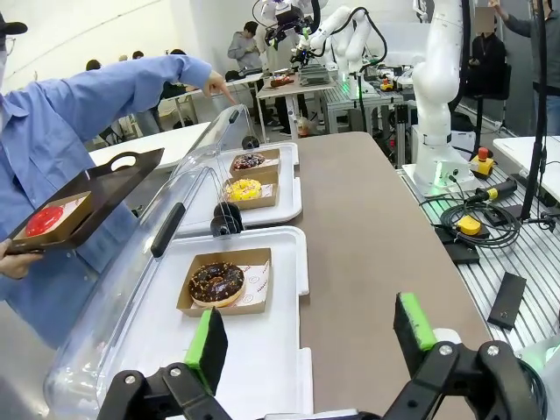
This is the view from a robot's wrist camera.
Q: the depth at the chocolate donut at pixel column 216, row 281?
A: 49.8 centimetres
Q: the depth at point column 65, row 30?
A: 330.6 centimetres
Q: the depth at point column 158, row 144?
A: 148.9 centimetres
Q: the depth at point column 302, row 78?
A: 229.8 centimetres
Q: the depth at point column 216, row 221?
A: 59.7 centimetres
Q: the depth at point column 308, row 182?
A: 81.2 centimetres
